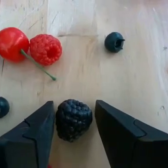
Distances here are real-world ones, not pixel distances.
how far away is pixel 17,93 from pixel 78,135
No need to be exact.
5 cm

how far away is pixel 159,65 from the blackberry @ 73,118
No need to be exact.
8 cm

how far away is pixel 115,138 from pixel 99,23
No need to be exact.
9 cm

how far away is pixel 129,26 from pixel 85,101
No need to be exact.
7 cm

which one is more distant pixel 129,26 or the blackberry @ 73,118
Pixel 129,26

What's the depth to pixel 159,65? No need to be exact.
13 cm

